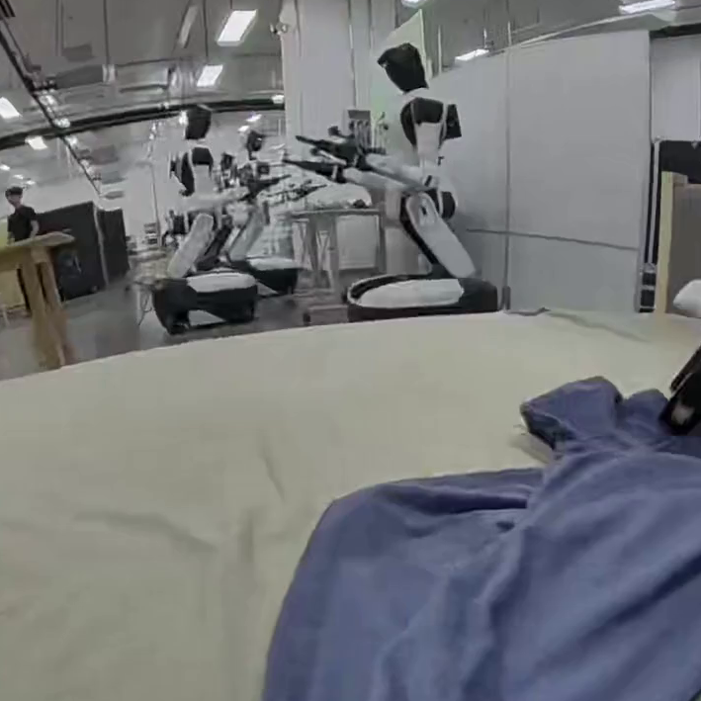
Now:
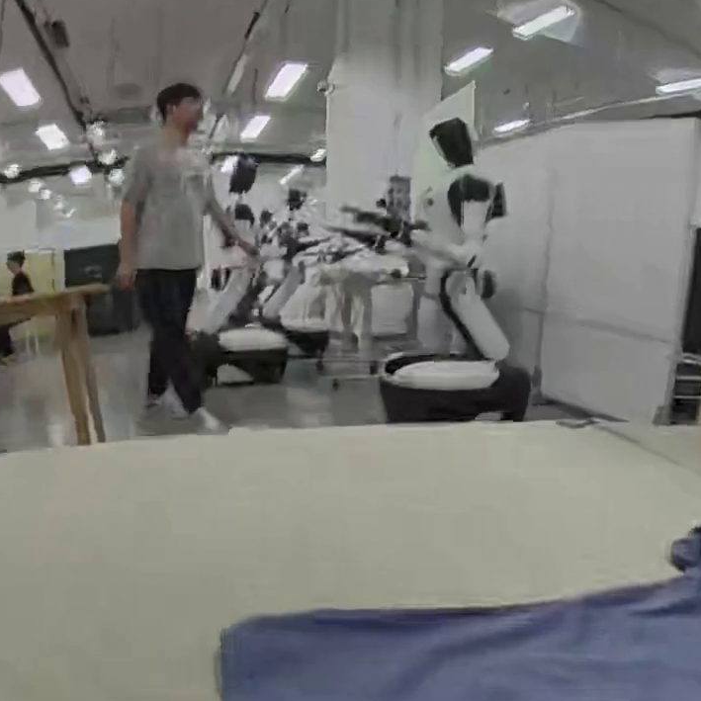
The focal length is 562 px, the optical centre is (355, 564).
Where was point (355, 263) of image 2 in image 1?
[318, 198]
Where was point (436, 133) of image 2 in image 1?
[386, 60]
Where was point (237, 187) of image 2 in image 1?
[193, 133]
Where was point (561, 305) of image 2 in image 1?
[525, 222]
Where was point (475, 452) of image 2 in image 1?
[426, 332]
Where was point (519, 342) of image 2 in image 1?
[485, 261]
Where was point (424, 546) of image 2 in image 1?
[370, 390]
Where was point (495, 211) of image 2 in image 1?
[450, 131]
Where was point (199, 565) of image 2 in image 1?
[166, 420]
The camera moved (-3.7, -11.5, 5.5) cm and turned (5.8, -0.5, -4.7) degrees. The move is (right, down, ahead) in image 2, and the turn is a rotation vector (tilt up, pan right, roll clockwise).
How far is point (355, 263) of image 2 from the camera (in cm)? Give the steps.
In image 1: (318, 198)
Lens distortion: too large to triangulate
Estimated depth ≈ 373.5 cm
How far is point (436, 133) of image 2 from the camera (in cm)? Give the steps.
In image 1: (386, 60)
Lens distortion: too large to triangulate
Estimated depth ≈ 207.1 cm
